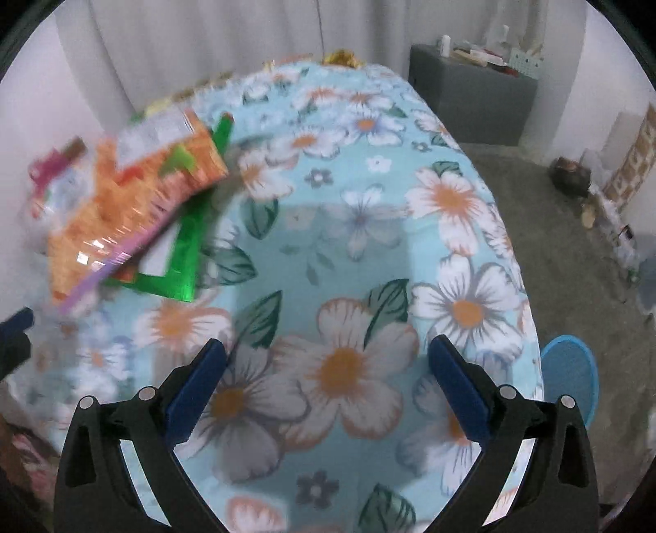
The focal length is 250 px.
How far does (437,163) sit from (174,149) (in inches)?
6.80

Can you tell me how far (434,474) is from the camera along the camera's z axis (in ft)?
0.24

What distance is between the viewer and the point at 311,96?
0.23 meters

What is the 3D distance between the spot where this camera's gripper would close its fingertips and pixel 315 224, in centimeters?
6.3

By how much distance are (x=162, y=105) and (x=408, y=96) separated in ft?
1.33

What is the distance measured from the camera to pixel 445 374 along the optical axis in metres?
0.08

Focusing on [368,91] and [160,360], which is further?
[368,91]

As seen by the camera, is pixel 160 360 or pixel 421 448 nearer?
pixel 421 448

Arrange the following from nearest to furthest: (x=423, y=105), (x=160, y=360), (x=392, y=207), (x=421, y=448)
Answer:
(x=421, y=448), (x=160, y=360), (x=392, y=207), (x=423, y=105)

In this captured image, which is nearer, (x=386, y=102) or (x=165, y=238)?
(x=165, y=238)

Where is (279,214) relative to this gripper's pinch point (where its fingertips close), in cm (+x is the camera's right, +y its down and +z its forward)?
(-2.8, -7.0, 1.4)

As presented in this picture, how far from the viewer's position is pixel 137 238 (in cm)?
9.9

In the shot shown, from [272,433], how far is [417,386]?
0.06 metres

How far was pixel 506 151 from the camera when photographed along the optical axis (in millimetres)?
927

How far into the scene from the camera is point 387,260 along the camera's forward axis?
12.4 cm

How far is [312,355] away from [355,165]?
12.4 cm

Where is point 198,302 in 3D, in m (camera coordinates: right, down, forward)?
(-0.066, 0.016, 0.119)

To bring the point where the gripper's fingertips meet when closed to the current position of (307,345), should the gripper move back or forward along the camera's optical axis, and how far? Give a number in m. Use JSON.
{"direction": "back", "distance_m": 0.023}

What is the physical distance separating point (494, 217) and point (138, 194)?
0.687 feet

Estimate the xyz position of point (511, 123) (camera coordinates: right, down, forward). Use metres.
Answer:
(0.905, -0.723, 0.812)

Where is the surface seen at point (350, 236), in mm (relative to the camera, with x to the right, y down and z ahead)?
(13, -19, 132)

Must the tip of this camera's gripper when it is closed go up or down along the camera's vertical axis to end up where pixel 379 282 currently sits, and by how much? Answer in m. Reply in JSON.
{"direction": "up", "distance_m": 0.031}

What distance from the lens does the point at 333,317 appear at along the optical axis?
0.11 metres

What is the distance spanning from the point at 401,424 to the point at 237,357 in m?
0.08

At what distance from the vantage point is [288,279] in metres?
0.12

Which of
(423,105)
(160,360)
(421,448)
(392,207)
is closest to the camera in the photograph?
(421,448)

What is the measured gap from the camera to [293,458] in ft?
0.27
